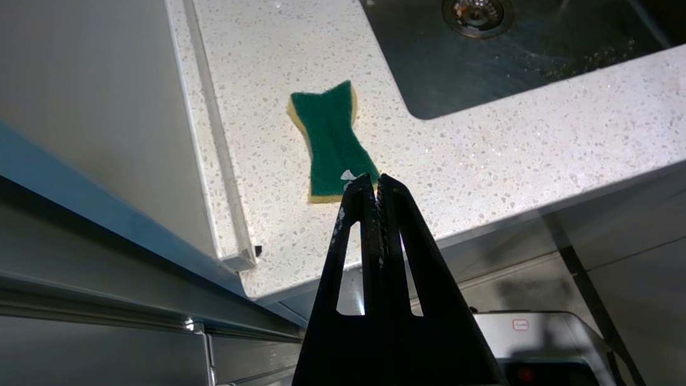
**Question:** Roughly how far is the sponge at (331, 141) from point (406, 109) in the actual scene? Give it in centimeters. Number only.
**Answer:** 7.3

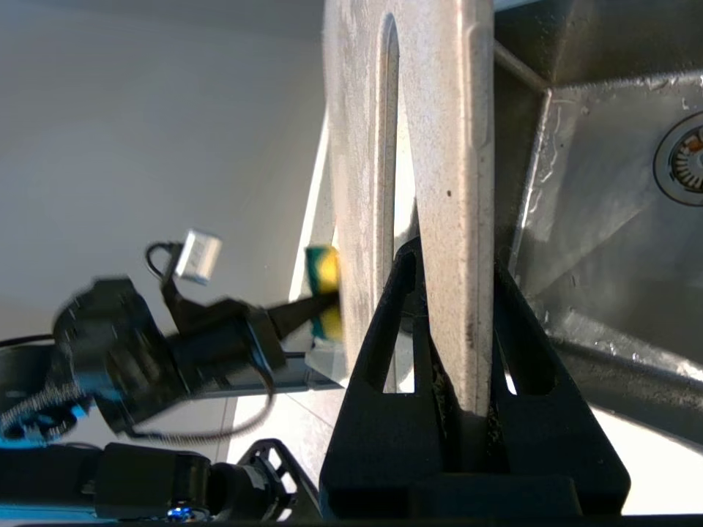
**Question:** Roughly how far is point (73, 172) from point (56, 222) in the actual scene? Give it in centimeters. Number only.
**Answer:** 6.1

